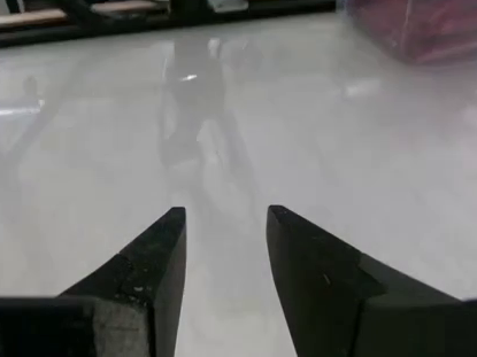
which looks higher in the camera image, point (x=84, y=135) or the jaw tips Point (x=84, y=135) is higher in the camera image.
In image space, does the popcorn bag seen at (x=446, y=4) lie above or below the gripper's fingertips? The popcorn bag seen at (x=446, y=4) appears above the gripper's fingertips in the image.
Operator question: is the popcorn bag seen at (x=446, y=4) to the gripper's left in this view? no
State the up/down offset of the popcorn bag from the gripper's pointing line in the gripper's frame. Go 0.068 m up.
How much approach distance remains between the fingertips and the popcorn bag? Still 0.270 m.
